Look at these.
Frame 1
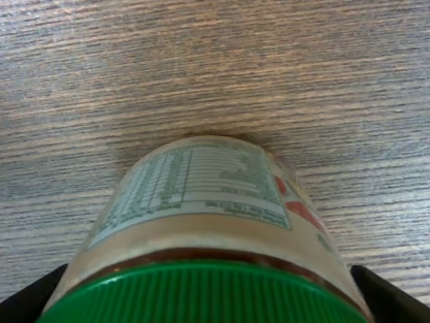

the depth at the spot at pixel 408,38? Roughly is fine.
10 cm

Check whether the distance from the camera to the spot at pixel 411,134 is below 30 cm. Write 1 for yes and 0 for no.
1

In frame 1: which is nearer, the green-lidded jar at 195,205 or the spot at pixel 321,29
The green-lidded jar at 195,205

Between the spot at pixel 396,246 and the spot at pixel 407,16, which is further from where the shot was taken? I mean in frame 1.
The spot at pixel 396,246

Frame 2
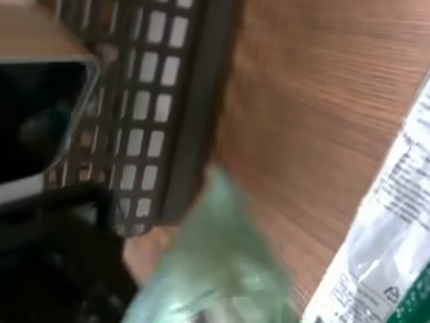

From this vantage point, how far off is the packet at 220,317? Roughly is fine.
8 cm

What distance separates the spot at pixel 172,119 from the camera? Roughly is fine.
46 cm

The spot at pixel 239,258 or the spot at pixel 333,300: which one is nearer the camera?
The spot at pixel 239,258

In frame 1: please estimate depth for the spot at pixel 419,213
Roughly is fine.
12 cm

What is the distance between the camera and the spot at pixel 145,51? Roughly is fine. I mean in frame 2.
42 cm

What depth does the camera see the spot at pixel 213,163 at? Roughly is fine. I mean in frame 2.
47 cm

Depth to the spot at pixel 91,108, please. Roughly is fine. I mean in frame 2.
42 cm

